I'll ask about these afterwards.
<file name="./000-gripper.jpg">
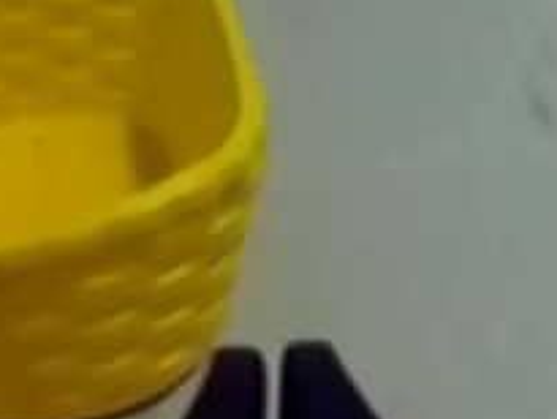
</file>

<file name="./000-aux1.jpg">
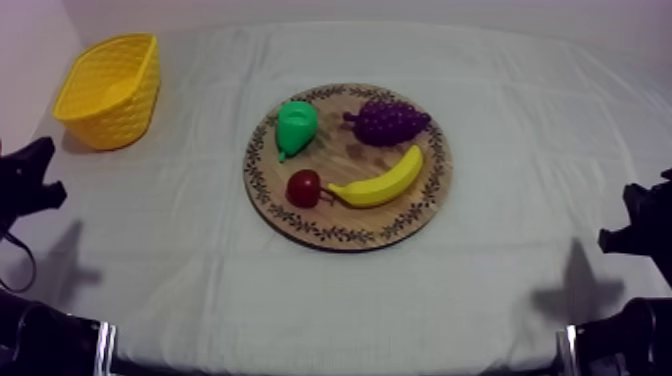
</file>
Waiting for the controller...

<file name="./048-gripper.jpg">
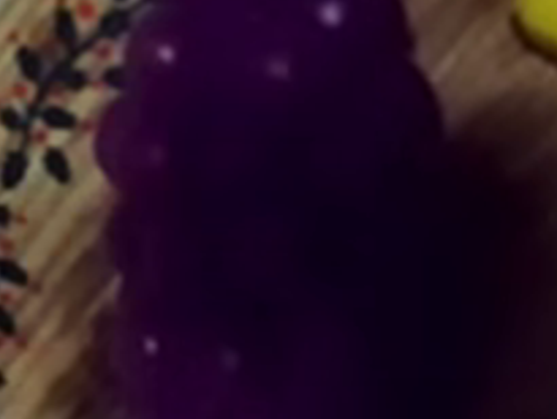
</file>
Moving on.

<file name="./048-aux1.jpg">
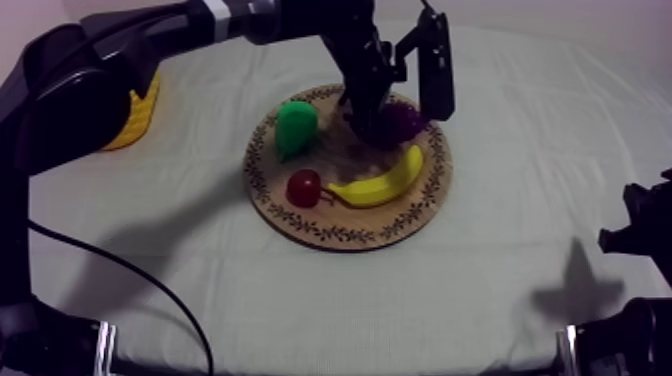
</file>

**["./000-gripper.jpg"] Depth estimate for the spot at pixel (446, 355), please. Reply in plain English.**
I'd say 0.429 m.

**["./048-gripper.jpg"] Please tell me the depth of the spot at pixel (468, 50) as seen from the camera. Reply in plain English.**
It's about 0.197 m away.

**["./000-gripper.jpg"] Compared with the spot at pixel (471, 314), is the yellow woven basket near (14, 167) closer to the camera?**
Nope

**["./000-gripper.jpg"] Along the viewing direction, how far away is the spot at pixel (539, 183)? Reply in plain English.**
Roughly 0.507 m.

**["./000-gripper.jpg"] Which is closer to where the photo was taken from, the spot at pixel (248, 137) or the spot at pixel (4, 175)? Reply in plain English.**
The nearer one is the spot at pixel (248, 137).

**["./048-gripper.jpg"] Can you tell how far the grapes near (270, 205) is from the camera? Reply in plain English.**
0.164 m or so.

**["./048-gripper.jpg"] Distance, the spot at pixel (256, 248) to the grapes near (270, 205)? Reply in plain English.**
About 0.007 m.

